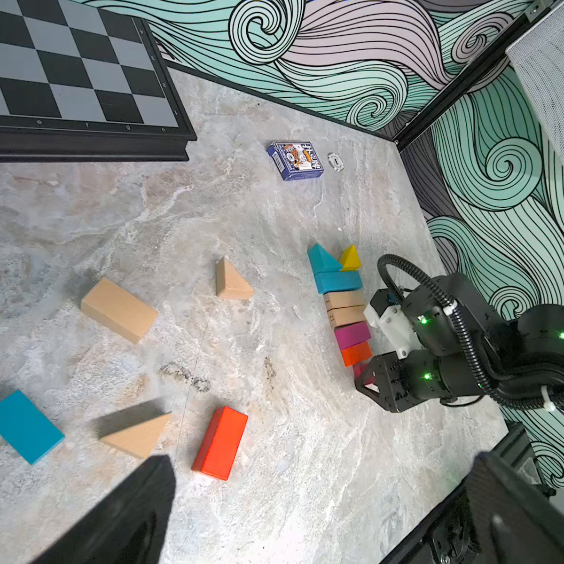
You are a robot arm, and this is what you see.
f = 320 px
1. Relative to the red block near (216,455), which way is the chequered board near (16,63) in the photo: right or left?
left
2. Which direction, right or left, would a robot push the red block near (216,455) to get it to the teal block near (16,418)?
left
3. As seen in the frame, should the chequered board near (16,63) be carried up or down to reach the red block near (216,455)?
down
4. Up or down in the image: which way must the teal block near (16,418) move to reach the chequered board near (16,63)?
up
